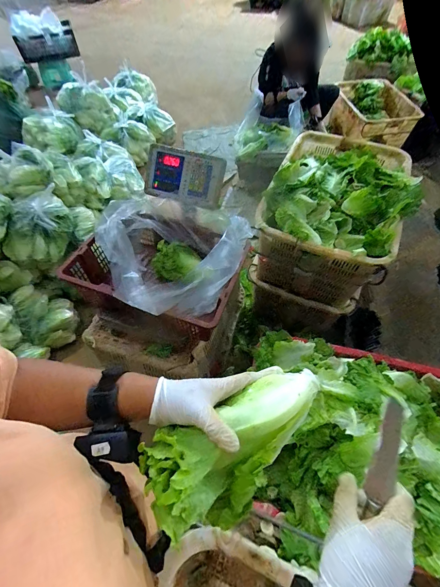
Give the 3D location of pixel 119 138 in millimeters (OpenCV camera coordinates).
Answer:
(-792, -1222, 2188)

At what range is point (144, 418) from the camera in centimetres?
32.7

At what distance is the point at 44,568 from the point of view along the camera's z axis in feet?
0.581

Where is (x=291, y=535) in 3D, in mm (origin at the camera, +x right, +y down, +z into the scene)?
(158, 534, 611)

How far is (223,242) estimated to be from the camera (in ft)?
2.121

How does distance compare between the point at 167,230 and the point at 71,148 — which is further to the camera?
the point at 71,148

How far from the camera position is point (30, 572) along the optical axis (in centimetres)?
17.1

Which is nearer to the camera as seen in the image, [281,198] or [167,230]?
[167,230]

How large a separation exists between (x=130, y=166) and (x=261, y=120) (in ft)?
2.988

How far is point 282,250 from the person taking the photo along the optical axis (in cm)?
99.6

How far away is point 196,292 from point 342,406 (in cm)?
45.8

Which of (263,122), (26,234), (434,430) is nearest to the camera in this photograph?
(434,430)

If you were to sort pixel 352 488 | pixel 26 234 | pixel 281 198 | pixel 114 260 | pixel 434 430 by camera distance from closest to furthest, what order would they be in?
pixel 352 488 → pixel 114 260 → pixel 434 430 → pixel 281 198 → pixel 26 234

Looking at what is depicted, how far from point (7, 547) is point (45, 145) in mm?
2425

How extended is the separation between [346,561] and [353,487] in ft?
0.226

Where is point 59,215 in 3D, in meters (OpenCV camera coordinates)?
(-0.782, -0.379, 1.346)

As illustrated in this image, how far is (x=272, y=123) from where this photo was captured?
6.269ft

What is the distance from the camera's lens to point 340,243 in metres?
0.941

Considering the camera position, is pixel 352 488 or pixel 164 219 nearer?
pixel 352 488

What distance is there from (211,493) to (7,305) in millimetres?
1348

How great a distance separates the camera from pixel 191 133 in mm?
2407

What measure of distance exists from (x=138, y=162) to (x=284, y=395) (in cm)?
237.8

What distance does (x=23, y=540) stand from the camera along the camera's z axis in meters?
0.176
